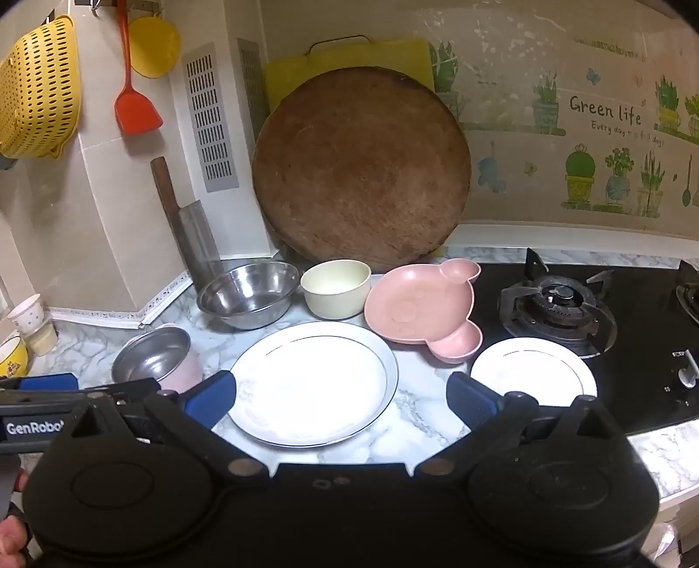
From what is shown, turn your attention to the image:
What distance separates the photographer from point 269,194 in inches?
22.08

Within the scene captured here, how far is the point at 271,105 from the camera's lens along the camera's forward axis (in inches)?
22.34

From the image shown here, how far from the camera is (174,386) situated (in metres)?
0.341

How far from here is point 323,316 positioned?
0.510 metres

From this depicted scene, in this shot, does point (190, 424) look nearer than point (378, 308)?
Yes

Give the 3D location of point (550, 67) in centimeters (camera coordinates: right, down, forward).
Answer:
(41.3, -45.8, 42.0)

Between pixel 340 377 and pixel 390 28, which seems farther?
pixel 390 28

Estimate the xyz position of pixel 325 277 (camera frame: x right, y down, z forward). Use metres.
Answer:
(-0.029, -0.036, 0.562)

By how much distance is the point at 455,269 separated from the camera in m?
0.539

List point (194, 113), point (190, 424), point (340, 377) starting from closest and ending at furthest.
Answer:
point (190, 424) < point (340, 377) < point (194, 113)

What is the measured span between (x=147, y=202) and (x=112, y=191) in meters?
0.082

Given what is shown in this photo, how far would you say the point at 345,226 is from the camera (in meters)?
0.577

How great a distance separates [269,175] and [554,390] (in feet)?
1.799

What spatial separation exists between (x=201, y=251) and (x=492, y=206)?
61.0cm

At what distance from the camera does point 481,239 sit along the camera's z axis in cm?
66.1

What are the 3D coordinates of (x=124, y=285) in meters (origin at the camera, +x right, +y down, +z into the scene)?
(-0.356, -0.020, 0.447)

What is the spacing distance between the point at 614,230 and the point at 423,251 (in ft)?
1.604

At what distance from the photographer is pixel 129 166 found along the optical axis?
0.426 m

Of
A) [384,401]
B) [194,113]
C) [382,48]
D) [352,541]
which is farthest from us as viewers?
[194,113]

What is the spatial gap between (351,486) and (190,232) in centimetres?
61.7

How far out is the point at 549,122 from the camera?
0.487 m

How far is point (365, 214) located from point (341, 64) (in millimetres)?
299
